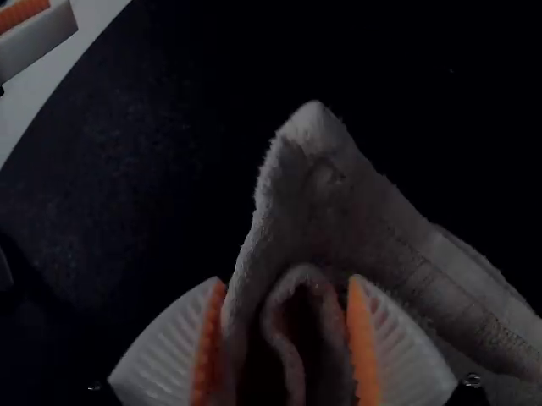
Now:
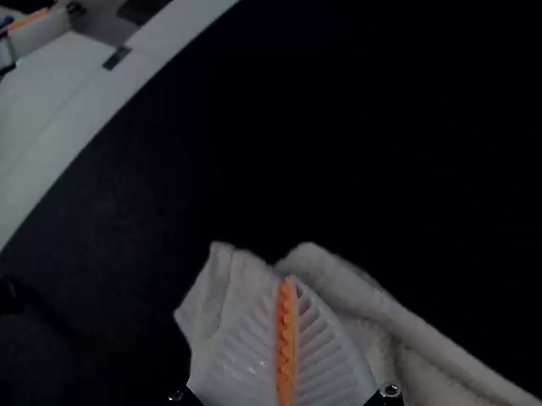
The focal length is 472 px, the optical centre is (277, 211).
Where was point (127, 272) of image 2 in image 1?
[120, 230]
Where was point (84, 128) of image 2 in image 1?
[78, 42]
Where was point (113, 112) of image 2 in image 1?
[111, 19]
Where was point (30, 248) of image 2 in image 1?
[14, 195]
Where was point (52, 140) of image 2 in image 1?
[44, 61]
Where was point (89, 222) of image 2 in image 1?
[77, 160]
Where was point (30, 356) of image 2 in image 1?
[14, 336]
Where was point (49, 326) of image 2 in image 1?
[33, 299]
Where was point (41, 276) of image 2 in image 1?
[25, 231]
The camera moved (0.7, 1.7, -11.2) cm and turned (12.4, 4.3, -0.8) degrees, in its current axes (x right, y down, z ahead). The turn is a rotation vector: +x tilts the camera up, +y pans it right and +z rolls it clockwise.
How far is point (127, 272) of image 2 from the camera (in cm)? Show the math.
In image 1: (120, 230)
Lens distortion: too large to triangulate
Depth ≈ 37.3 cm
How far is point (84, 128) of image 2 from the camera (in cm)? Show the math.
In image 1: (78, 42)
Lens distortion: too large to triangulate
Depth ≈ 54.1 cm
